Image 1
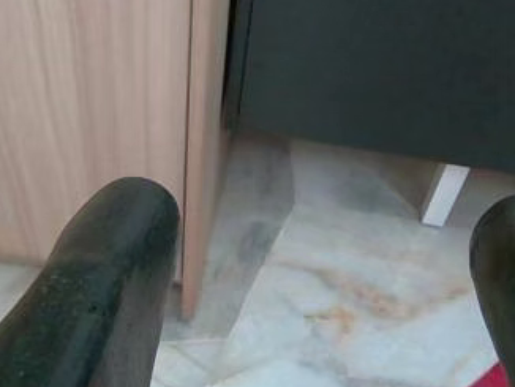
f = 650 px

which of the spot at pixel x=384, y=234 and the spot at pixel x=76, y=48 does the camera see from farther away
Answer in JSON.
{"result": "spot at pixel x=384, y=234"}
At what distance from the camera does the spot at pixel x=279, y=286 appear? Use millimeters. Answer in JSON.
{"result_mm": 961}
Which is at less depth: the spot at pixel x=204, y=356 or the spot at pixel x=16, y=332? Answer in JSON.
{"result": "spot at pixel x=16, y=332"}
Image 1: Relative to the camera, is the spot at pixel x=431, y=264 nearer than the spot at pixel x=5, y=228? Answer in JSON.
{"result": false}
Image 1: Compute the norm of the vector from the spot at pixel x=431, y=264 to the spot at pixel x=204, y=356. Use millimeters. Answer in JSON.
{"result_mm": 401}
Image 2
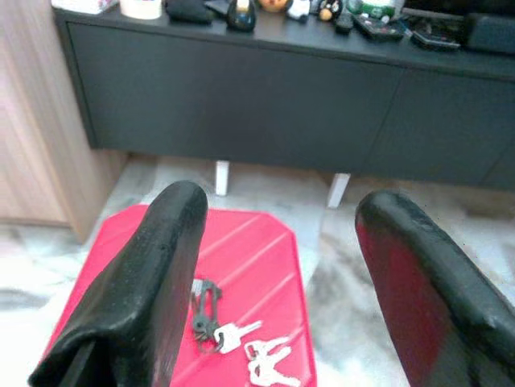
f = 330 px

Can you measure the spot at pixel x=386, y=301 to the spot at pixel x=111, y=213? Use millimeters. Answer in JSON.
{"result_mm": 1061}
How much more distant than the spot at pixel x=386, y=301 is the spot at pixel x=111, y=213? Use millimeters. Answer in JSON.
{"result_mm": 935}
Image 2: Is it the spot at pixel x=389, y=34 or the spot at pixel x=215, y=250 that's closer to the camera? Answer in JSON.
{"result": "spot at pixel x=215, y=250"}
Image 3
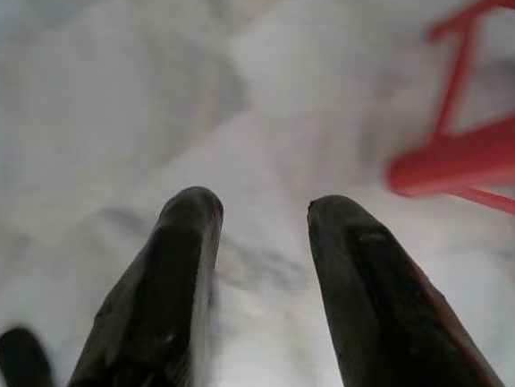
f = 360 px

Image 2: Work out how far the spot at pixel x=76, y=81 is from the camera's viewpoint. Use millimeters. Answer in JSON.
{"result_mm": 772}
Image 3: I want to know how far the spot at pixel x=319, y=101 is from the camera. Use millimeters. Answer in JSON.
{"result_mm": 814}
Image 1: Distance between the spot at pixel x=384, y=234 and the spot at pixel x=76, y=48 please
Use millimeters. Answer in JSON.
{"result_mm": 631}
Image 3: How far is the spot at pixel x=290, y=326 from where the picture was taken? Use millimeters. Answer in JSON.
{"result_mm": 725}
